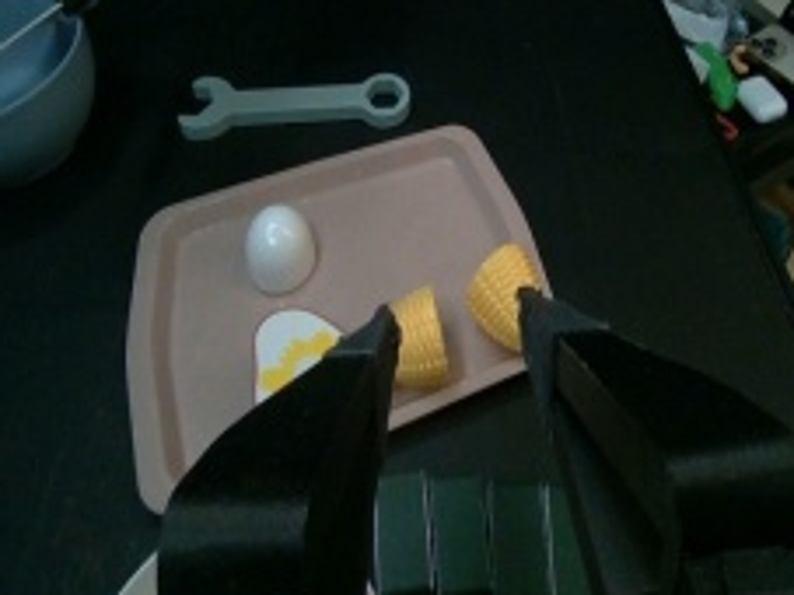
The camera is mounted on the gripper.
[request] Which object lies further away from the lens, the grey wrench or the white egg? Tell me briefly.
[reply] My answer is the grey wrench.
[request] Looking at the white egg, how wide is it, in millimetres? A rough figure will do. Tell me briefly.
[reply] It's about 38 millimeters across.
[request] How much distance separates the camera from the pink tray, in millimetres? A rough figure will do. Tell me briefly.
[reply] It's 304 millimeters away.
